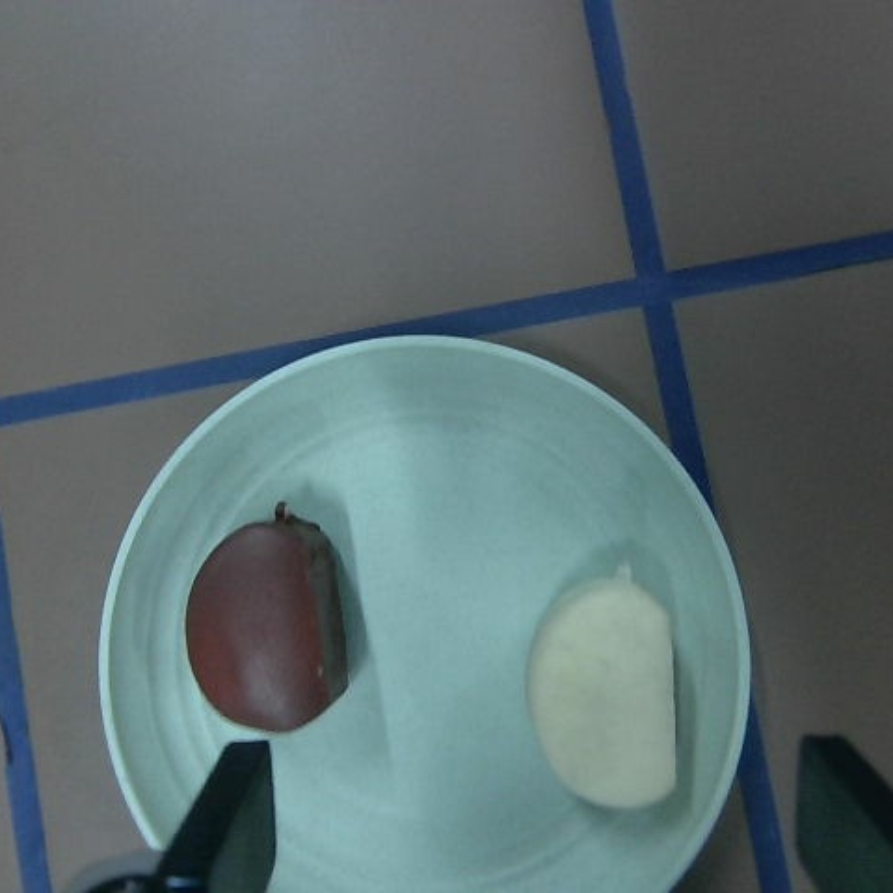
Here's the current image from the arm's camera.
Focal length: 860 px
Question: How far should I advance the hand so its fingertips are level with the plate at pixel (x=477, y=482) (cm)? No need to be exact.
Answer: 13 cm

